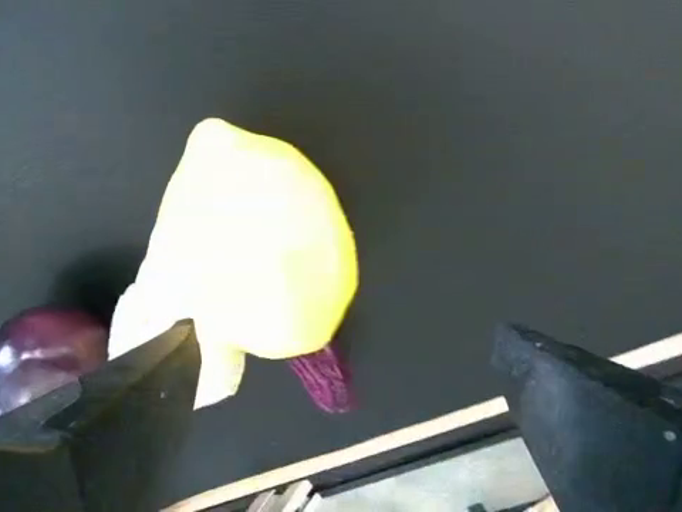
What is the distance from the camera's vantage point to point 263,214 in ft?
0.374

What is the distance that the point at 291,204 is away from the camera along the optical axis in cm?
11.5

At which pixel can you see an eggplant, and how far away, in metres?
(41, 354), 0.137 metres

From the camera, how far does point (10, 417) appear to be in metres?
0.061

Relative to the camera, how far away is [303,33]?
0.130m

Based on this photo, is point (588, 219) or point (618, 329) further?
point (618, 329)

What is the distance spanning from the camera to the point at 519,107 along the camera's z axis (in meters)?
0.149

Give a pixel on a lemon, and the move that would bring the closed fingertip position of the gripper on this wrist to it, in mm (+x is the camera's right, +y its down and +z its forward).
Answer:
[255, 263], offset (-24, -18, 6)

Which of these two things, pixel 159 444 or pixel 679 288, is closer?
pixel 159 444

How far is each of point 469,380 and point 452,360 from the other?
0.017 metres

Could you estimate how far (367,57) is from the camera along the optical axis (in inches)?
5.32

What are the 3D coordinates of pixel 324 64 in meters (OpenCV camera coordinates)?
(-0.005, -0.056, 0.135)

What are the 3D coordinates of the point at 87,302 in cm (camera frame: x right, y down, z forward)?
(-9.9, 1.8, 17.2)

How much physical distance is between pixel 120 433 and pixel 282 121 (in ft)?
0.337

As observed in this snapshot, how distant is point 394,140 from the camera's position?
0.493 feet

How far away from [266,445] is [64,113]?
177 millimetres

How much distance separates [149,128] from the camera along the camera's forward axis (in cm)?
13.9

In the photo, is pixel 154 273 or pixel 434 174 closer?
pixel 154 273

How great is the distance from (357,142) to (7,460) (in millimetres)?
125
